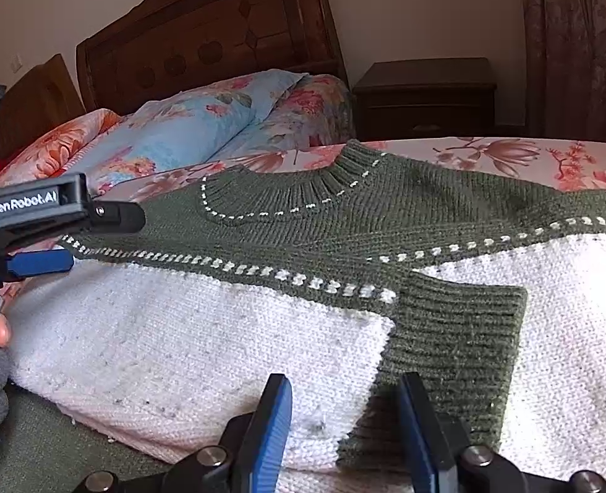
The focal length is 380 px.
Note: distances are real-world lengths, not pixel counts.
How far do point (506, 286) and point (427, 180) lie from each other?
107 mm

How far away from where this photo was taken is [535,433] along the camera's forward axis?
9.5 centimetres

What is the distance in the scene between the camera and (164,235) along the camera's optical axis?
0.280 m

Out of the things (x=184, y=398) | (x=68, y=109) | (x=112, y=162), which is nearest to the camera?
(x=184, y=398)

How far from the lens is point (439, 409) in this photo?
0.103 meters

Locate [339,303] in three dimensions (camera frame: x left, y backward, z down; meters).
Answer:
(-0.015, -0.157, 0.024)

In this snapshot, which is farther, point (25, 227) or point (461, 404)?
point (25, 227)

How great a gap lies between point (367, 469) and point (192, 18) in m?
1.814

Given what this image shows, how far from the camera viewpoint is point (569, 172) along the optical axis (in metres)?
0.222

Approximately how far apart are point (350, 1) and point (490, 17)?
1.796 feet

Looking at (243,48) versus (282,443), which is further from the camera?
(243,48)

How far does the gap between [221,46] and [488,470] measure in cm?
173.0

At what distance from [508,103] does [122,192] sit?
1477 millimetres

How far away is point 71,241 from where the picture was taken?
295 millimetres

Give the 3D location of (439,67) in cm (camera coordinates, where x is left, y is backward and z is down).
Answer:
(-47.5, -121.6, -66.5)

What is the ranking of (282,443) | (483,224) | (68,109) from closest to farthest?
1. (282,443)
2. (483,224)
3. (68,109)

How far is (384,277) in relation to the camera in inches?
6.22

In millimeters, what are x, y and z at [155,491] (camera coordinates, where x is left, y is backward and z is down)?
(35, -67, 53)

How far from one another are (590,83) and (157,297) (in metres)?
0.878

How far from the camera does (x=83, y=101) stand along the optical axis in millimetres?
1947

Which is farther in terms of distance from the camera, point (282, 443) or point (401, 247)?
point (401, 247)

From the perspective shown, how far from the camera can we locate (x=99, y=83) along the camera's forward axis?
1793 millimetres

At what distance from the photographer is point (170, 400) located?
0.462 feet
